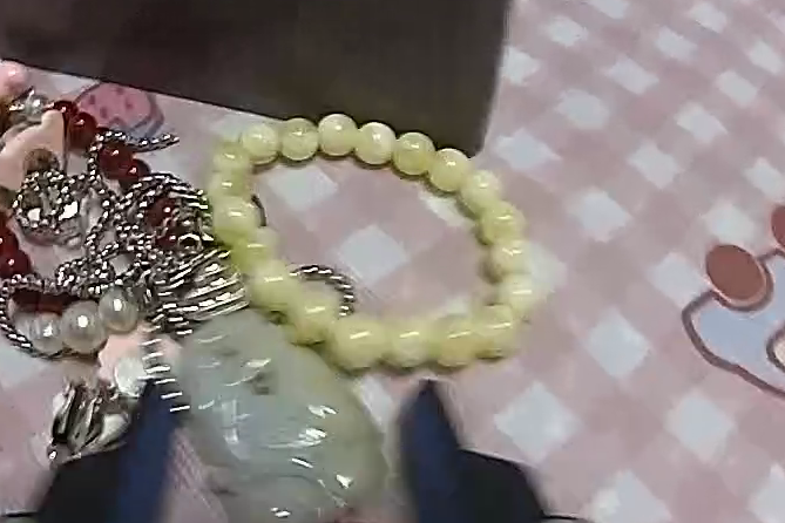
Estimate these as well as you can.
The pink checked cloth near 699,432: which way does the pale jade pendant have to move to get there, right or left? Right
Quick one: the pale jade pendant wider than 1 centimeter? Yes
